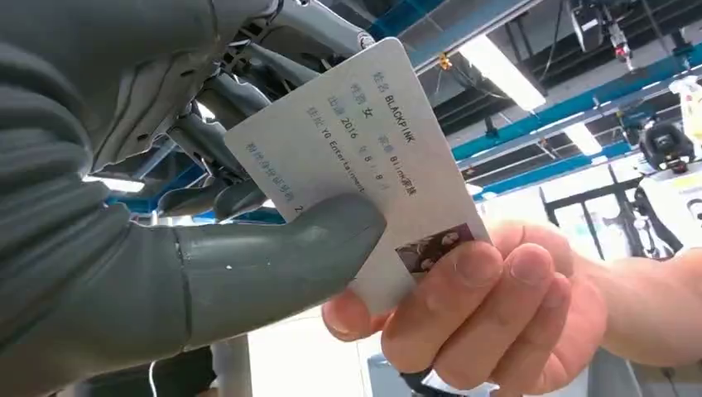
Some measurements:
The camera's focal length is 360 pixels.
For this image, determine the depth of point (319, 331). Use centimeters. 52.8 centimetres
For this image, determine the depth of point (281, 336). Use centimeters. 47.9 centimetres
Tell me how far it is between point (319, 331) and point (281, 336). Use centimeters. 6.7 centimetres
